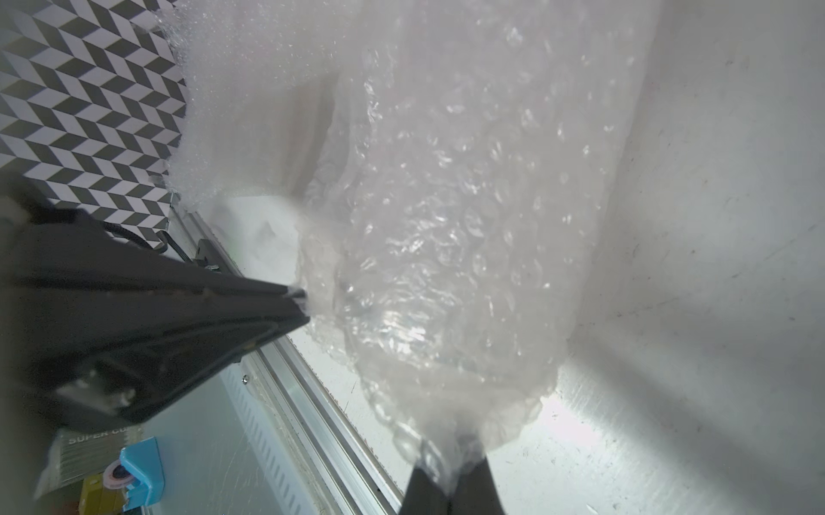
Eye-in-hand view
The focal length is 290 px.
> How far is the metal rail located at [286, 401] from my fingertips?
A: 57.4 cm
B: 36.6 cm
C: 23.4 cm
C: 23.4 cm
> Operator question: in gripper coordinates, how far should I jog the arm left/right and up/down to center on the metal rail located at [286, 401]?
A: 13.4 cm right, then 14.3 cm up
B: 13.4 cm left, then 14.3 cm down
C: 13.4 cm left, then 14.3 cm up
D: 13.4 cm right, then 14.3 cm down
B: 13.4 cm left, then 14.3 cm down
